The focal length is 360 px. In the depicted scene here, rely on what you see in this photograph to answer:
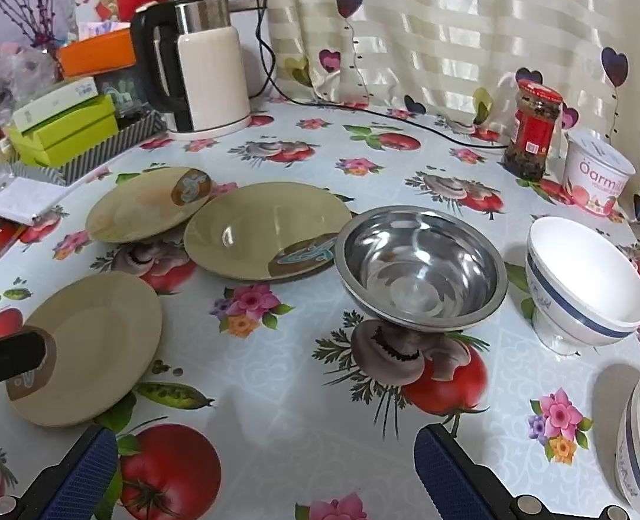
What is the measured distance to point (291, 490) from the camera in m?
0.166

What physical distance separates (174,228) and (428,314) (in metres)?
0.253

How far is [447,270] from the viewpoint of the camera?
28.2 cm

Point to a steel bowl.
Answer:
(421, 276)

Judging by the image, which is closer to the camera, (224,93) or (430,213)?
(430,213)

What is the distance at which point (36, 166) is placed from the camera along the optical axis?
500 millimetres

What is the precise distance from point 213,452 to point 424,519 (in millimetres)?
127

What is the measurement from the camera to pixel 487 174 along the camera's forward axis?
0.451m

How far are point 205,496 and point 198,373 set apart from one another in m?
0.085

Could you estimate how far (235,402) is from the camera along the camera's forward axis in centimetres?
20.8

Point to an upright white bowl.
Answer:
(584, 288)

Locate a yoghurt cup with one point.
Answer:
(598, 172)

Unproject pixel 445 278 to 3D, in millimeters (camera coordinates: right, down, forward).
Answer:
(101, 12, 282)

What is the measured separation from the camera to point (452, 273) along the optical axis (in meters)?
0.280

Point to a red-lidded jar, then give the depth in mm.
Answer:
(533, 131), 403 mm

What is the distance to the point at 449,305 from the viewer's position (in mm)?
268

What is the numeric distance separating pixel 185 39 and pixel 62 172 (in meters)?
0.273

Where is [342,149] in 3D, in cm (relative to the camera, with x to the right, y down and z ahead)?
(3.4, -15.2, 48.2)

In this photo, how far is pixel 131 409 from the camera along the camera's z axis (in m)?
0.199

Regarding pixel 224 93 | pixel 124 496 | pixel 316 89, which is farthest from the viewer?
pixel 316 89

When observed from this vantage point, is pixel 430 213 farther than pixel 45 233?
No
